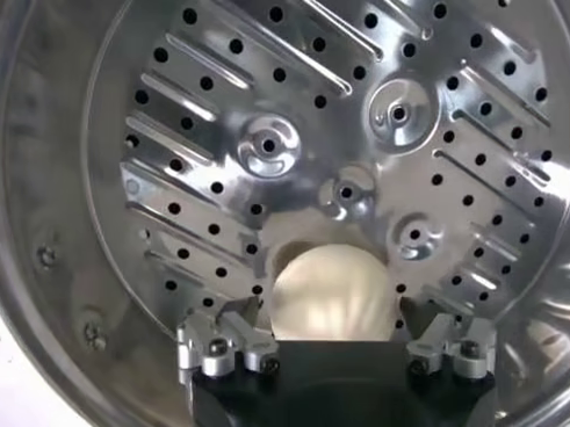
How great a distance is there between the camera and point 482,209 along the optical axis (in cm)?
22.1

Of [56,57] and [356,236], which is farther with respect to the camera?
[356,236]

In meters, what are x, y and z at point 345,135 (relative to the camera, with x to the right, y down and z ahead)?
(0.033, -0.043, 0.207)

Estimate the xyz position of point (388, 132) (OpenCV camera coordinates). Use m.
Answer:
(0.057, -0.044, 0.206)

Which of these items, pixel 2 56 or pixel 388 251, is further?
pixel 388 251

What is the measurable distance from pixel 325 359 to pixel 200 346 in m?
0.049

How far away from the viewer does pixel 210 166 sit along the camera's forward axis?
0.215 m

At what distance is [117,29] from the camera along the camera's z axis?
181mm

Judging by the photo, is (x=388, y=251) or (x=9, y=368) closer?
(x=388, y=251)

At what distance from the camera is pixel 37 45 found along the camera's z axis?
14.5 centimetres

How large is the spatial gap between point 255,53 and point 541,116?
162 millimetres

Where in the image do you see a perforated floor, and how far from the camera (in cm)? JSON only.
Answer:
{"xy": [287, 117], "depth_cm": 20.5}

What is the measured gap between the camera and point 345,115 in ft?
0.668

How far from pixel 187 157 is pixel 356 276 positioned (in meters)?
0.119

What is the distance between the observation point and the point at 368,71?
0.197 m

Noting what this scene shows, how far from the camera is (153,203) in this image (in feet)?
0.724

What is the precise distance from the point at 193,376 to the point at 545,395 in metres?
0.179

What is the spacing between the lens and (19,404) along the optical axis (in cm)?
44.9
